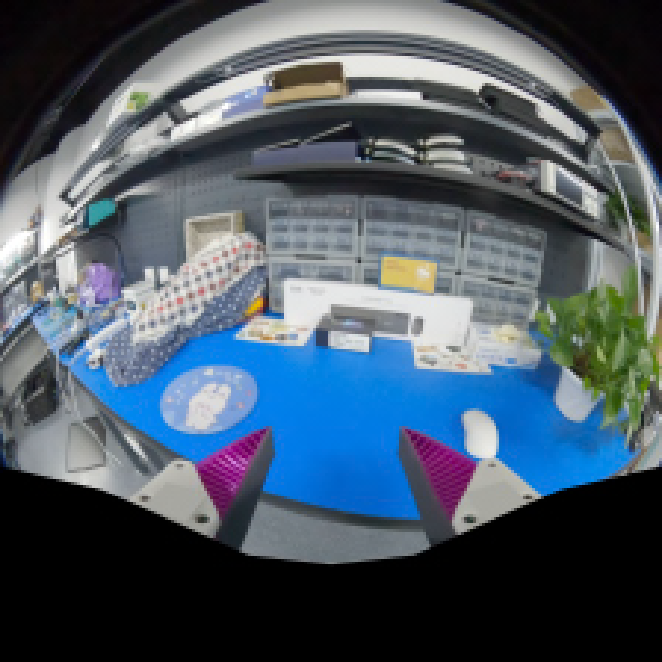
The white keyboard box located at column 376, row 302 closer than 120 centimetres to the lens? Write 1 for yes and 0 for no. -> 1
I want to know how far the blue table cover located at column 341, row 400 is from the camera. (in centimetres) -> 48.3 centimetres
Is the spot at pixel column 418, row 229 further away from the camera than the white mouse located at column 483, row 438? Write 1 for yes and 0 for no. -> 1
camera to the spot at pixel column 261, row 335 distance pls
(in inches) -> 28.3 inches
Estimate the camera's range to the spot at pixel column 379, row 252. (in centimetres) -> 68.3 centimetres
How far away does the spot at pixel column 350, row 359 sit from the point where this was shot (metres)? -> 0.616 metres
